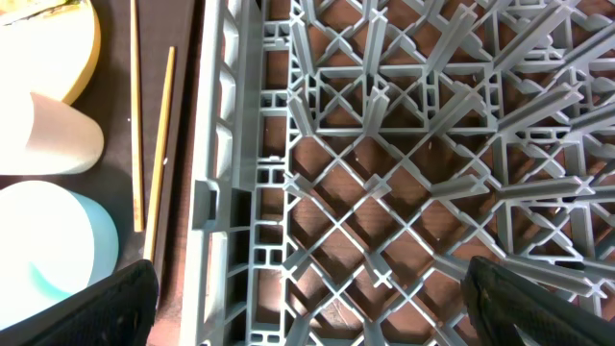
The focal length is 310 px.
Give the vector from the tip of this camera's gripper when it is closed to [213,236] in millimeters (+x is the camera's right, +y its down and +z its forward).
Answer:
(-61, 9, 115)

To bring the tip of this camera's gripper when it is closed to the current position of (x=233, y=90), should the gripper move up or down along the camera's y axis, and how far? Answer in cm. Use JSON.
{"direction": "up", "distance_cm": 9.4}

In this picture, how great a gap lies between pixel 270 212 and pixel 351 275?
0.281 ft

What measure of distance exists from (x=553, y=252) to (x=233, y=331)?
10.11 inches

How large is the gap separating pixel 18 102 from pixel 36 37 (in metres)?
0.16

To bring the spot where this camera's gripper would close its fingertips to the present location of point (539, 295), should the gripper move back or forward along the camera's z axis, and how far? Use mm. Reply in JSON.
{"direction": "back", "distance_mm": 26}

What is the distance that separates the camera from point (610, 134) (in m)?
0.24

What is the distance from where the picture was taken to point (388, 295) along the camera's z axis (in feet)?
0.84

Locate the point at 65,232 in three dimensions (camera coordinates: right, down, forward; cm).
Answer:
(-22.3, 5.7, 28.8)

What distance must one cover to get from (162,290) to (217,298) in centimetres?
10.6

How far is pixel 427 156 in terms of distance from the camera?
26.5cm

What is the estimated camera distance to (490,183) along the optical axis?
0.25 meters

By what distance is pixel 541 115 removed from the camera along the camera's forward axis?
20.2cm

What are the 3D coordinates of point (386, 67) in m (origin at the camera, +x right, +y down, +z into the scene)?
(0.071, -0.089, 0.268)

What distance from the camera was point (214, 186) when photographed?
0.20 m

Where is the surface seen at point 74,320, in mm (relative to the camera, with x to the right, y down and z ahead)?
(-47, 31, 63)

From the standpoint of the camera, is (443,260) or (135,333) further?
(443,260)

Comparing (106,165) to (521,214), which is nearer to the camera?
(521,214)

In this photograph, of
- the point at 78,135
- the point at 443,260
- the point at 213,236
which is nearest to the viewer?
the point at 213,236

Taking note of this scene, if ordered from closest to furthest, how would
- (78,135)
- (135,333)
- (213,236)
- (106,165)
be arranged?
(135,333), (213,236), (78,135), (106,165)

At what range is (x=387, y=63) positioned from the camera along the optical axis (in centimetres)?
27.6

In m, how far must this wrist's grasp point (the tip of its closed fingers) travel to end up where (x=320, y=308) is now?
0.18

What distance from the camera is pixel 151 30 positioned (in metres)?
0.31

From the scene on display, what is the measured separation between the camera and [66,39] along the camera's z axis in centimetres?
31.9

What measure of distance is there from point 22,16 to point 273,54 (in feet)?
0.91

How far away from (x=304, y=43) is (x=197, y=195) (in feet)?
0.42

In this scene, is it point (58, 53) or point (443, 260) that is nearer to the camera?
point (443, 260)
